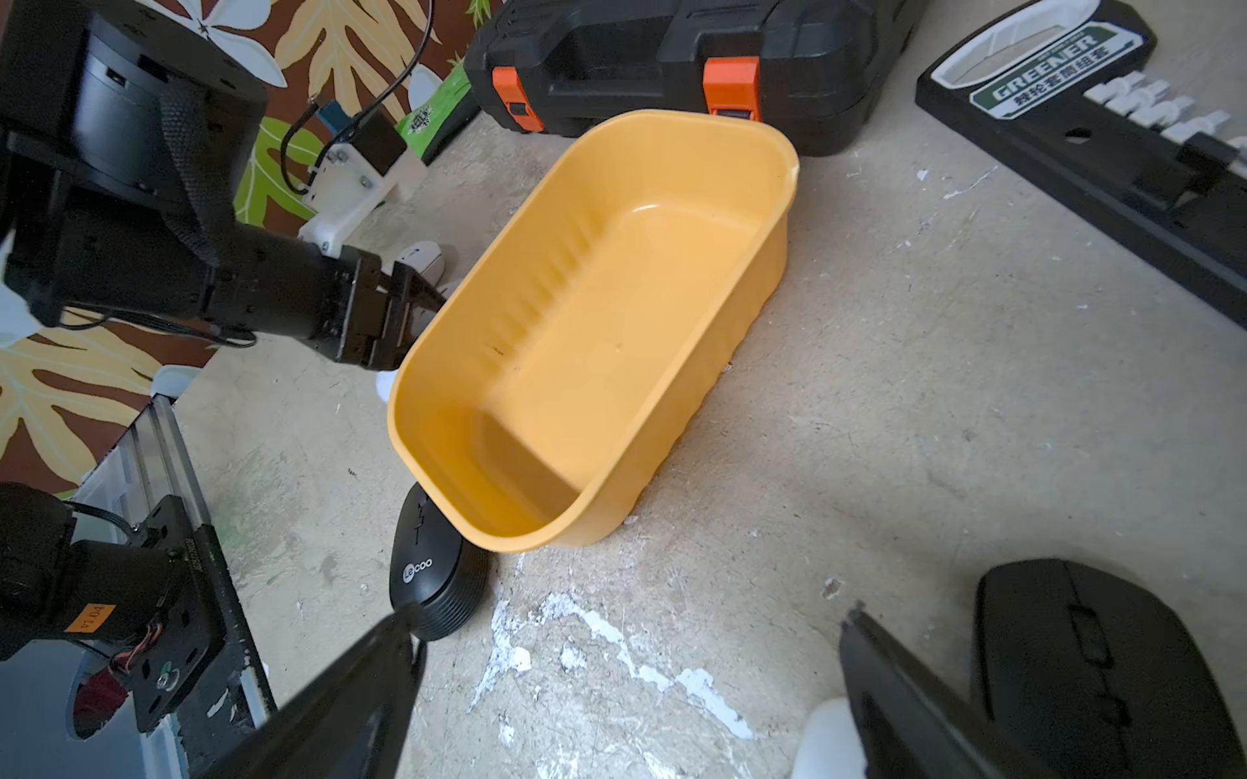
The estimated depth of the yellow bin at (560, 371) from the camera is 12.0 in.
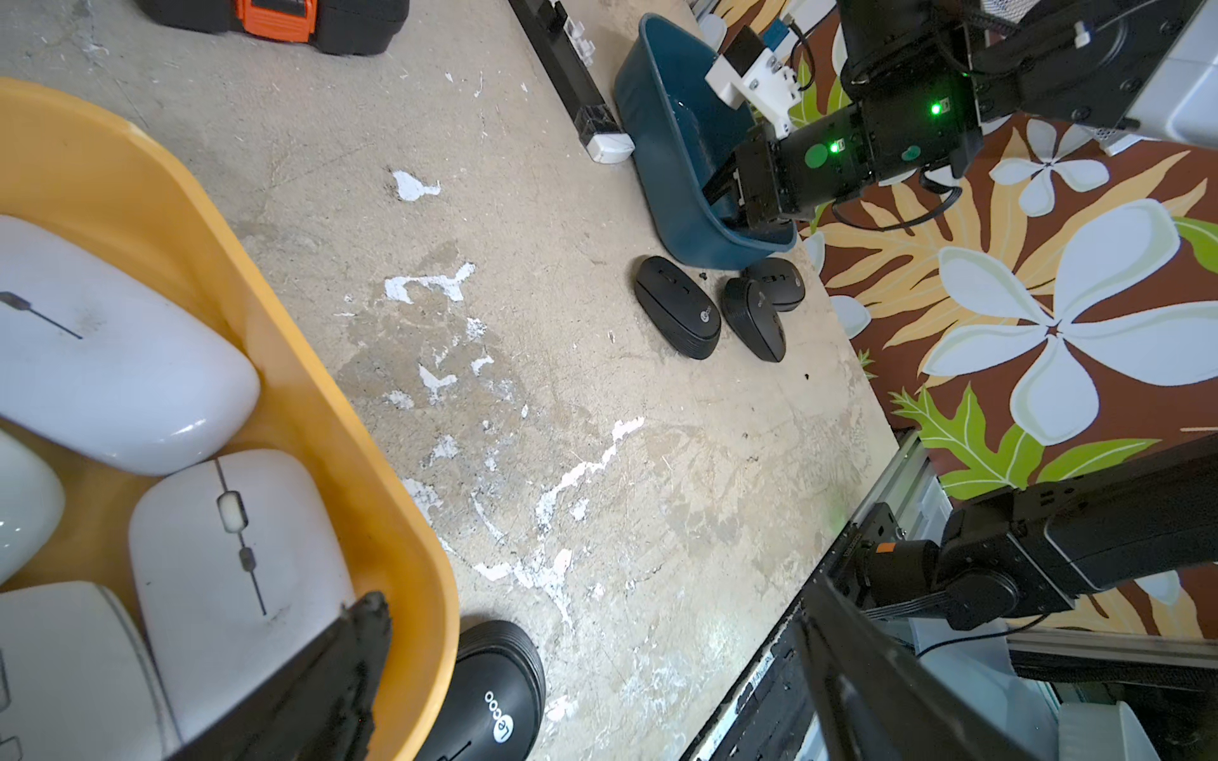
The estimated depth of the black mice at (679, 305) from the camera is 14.3 in.
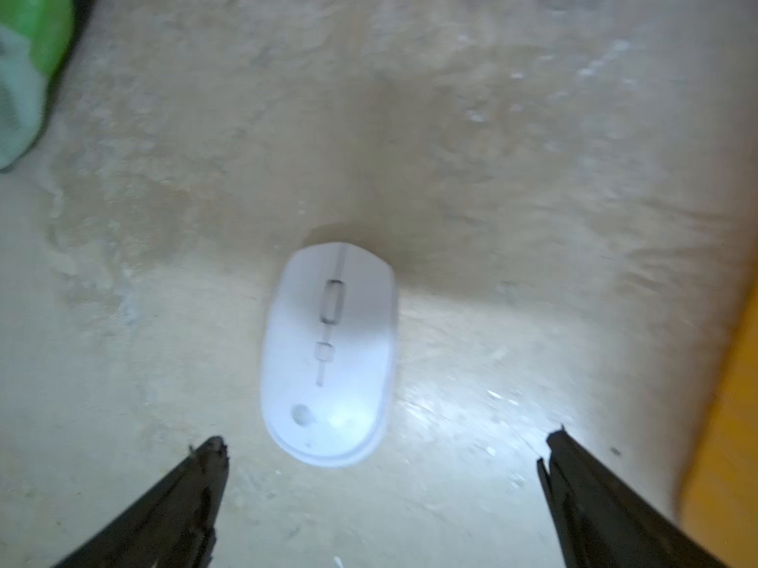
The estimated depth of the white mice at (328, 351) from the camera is 5.5 in.
